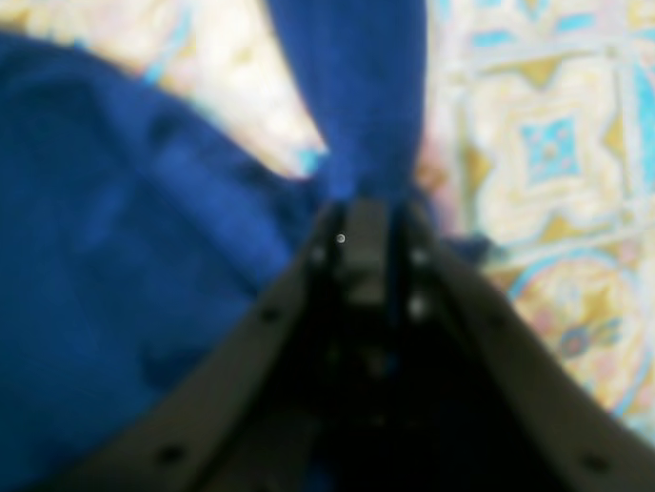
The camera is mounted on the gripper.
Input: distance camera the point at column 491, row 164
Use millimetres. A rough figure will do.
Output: About 218mm.
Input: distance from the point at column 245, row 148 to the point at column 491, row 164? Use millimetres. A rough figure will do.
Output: About 102mm.
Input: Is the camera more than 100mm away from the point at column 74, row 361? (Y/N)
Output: Y.
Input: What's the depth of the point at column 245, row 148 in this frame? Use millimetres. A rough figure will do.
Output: About 189mm.
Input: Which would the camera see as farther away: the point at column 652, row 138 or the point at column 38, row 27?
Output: The point at column 652, row 138.
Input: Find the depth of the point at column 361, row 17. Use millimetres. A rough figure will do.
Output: About 184mm.
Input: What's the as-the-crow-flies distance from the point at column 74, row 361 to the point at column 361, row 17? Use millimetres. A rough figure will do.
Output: About 149mm.
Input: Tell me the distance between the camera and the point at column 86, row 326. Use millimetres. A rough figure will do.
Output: About 176mm.
